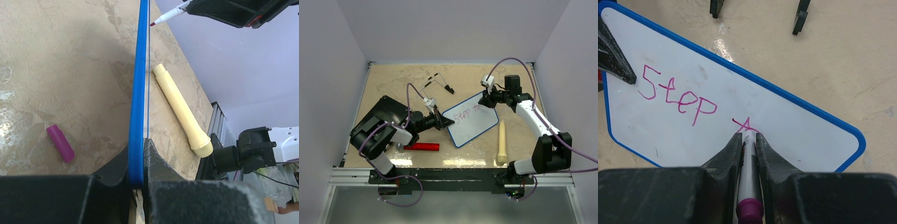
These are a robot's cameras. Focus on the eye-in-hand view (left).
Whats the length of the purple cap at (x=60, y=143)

roughly 4.2cm

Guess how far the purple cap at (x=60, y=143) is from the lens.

roughly 18.9cm

